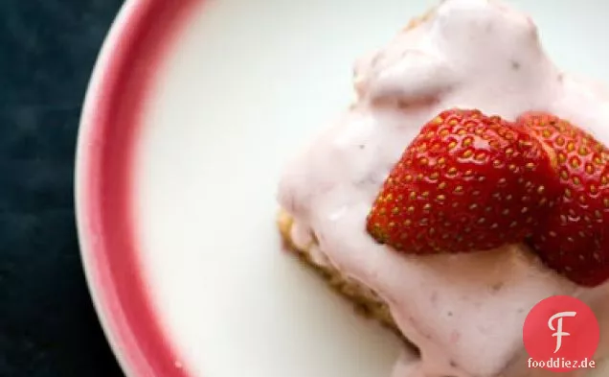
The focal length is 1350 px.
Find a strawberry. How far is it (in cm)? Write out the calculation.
Pixel: (464, 186)
Edge pixels: (367, 221), (549, 157)
Apparent size = √((549 - 367)² + (221 - 157)²) = 193 px
Physical size ≈ 3.5 cm
Distance from the camera = focal length × physical size / apparent size = 1350 × 3.5 / 193 = 24.5 cm
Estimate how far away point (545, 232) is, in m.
0.25
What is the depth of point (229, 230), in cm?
29.3
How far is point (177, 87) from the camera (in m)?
0.30
